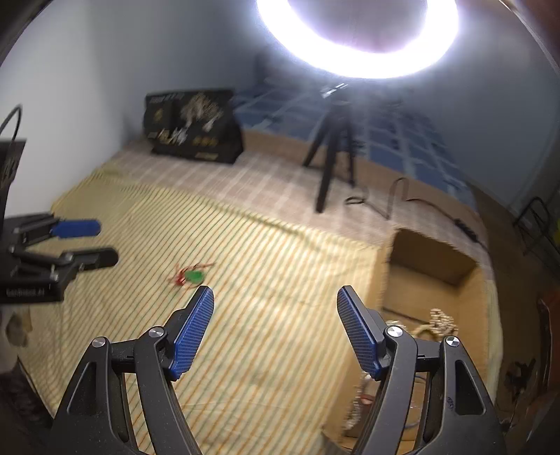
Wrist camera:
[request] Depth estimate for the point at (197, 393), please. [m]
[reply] About 0.167 m.
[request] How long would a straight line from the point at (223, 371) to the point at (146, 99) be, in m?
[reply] Around 0.524 m, point to point.
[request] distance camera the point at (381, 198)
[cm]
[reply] Roughly 37.2 cm from the viewpoint.
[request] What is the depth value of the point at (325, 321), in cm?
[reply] The camera is 22.7 cm from the point at (325, 321).
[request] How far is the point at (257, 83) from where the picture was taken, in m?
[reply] I'd say 0.923 m.
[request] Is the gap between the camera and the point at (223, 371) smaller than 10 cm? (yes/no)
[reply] no
